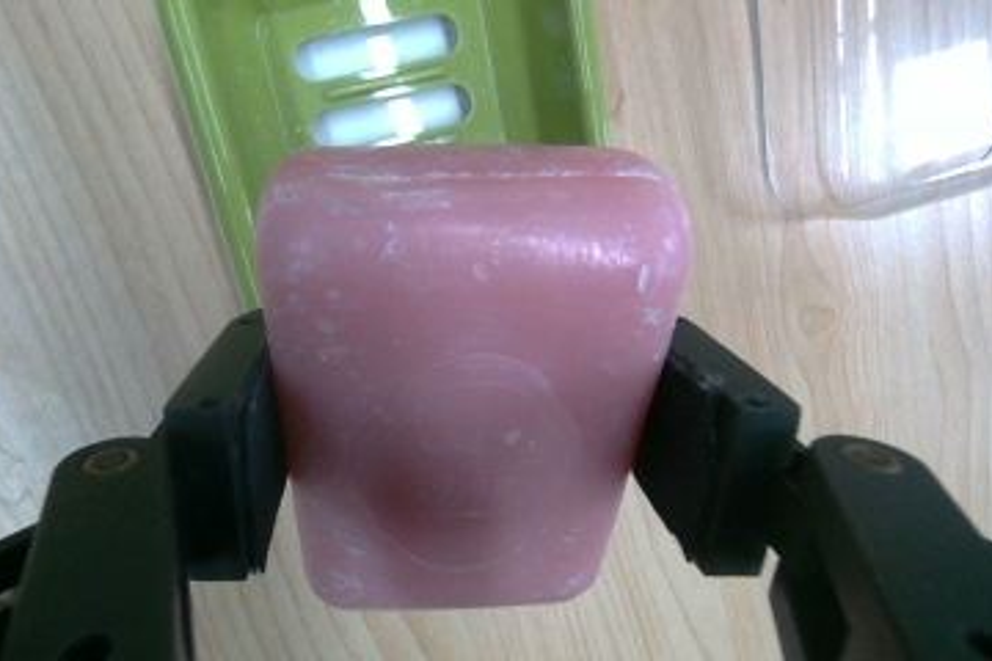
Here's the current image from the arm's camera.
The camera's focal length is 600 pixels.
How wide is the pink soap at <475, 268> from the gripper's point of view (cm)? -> approx. 4.7 cm
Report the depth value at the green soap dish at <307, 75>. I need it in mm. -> approx. 147 mm
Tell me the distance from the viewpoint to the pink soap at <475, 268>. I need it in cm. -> approx. 6.5 cm
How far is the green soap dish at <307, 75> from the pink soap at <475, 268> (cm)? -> approx. 10.5 cm
